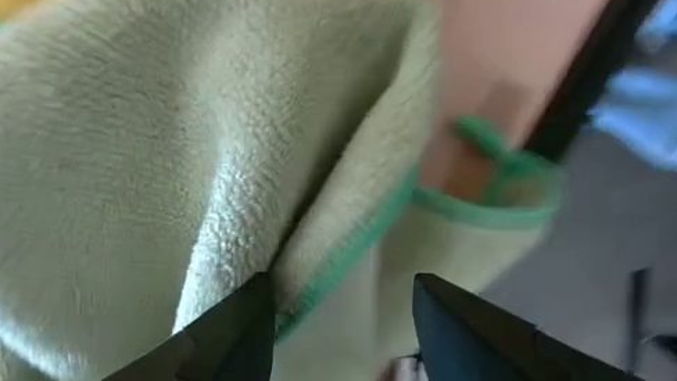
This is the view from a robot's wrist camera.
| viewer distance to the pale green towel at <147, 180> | 101 mm |
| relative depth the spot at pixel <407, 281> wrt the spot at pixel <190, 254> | 45 mm |
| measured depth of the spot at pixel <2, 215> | 89 mm |
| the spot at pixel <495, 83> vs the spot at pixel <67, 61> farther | the spot at pixel <495, 83> |
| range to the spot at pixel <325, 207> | 99 mm |
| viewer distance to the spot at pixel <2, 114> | 84 mm |
